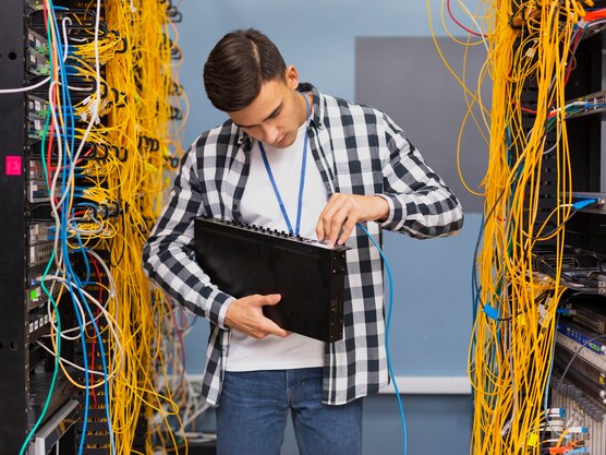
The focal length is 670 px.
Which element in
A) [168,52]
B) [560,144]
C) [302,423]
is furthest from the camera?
[168,52]

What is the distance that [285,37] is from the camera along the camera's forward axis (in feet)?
9.31

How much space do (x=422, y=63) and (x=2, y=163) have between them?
198cm

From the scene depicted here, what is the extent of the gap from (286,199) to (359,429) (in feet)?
1.79

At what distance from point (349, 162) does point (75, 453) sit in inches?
42.5

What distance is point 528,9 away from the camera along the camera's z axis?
160 cm

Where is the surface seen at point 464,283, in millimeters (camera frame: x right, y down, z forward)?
(692, 238, 2878)

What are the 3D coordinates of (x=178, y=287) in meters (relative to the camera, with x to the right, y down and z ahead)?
(-0.28, 0.13, 1.48)

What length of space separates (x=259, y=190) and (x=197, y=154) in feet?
0.61

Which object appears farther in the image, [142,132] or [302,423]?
[142,132]

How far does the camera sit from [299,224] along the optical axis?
4.87 feet

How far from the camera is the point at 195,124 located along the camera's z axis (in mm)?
2869

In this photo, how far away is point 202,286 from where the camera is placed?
4.82 feet

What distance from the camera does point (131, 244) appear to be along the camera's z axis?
2.01m

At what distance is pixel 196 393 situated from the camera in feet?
9.35

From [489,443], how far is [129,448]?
1.04m

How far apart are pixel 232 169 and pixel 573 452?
1.01 m

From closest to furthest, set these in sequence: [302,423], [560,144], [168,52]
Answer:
[302,423]
[560,144]
[168,52]

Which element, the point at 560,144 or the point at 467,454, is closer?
the point at 560,144

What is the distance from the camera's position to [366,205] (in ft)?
4.32

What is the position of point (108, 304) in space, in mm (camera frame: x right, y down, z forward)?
(-560, 223, 1922)

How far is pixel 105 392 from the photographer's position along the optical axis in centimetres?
175

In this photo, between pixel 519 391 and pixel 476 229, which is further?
pixel 476 229
